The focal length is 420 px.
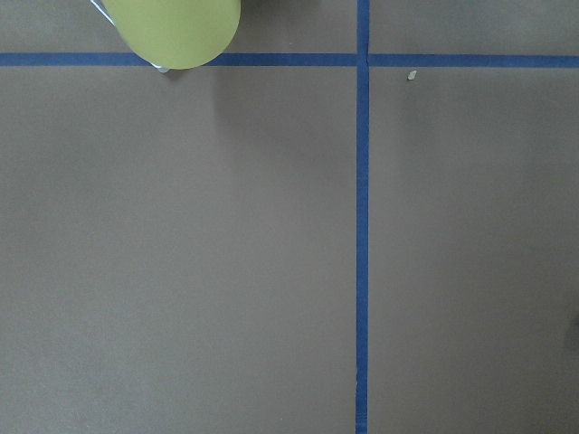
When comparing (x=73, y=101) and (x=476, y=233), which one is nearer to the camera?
(x=73, y=101)

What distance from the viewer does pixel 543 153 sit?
344 millimetres

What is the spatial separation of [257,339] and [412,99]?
23.1 centimetres

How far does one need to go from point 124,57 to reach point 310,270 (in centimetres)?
22.1

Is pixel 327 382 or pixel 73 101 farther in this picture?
pixel 327 382

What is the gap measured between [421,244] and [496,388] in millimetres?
142

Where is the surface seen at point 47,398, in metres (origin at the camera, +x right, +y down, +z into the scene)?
(-0.198, 0.147, 0.343)

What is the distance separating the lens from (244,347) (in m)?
0.346

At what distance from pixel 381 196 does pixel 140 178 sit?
0.630 feet

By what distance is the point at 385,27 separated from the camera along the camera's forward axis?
1.082 feet

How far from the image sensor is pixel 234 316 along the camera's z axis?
0.344 metres

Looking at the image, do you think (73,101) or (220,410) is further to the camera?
(220,410)

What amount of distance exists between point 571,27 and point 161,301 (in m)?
0.398

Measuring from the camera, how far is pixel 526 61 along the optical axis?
33.7 centimetres

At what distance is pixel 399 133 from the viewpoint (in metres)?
0.337

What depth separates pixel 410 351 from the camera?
0.353 meters

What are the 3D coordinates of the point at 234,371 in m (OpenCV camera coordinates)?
(-0.046, 0.125, 0.348)

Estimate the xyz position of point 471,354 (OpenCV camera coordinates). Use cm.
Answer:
(15.4, 11.5, 35.5)

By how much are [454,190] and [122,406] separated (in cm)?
32.5

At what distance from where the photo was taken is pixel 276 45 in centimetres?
32.7

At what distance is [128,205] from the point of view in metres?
0.332
